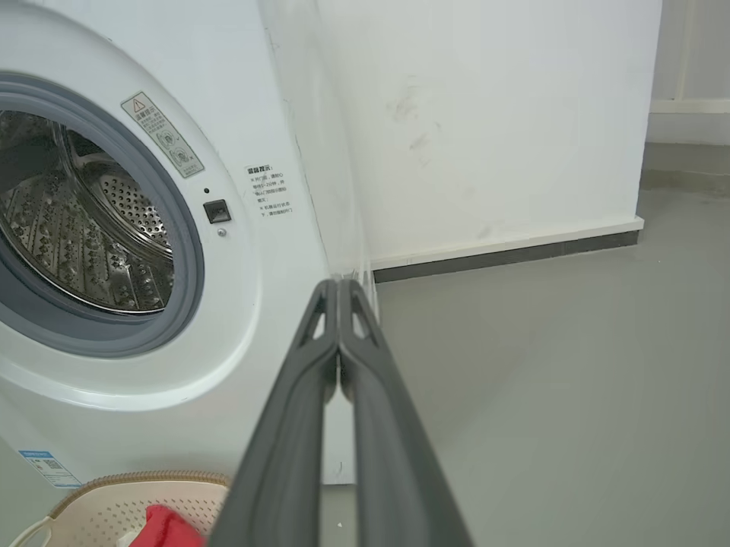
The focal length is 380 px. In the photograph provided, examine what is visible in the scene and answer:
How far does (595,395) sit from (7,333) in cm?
91.0

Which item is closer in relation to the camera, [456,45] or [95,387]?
[95,387]

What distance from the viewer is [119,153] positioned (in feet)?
1.075

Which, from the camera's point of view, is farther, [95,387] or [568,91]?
[568,91]

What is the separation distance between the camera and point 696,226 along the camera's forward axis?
3.415 feet

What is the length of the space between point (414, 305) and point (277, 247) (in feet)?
2.192

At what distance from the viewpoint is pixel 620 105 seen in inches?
33.91

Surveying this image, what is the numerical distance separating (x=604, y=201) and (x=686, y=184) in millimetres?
486

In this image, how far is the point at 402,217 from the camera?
1002 millimetres

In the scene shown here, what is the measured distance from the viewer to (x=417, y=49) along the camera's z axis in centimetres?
80.9

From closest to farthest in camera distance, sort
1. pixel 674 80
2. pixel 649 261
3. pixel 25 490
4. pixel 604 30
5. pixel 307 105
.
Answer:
1. pixel 307 105
2. pixel 25 490
3. pixel 604 30
4. pixel 649 261
5. pixel 674 80

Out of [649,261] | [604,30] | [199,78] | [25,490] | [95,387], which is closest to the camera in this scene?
[199,78]

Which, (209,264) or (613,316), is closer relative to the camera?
(209,264)

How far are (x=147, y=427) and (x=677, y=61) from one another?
1.684 m

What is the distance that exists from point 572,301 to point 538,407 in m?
0.322

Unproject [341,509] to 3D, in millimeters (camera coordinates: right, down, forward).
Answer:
(-35, 350, 553)

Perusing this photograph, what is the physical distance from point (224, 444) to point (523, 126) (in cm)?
89.1

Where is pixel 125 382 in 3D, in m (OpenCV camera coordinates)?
(-0.335, 0.153, 0.494)

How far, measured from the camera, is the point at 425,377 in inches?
30.28

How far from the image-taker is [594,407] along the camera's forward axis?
25.57 inches

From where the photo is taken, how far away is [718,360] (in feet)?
2.233

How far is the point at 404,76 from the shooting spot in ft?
2.745

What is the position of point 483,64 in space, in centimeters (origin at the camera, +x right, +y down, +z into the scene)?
(25.4, -45.4, 82.2)
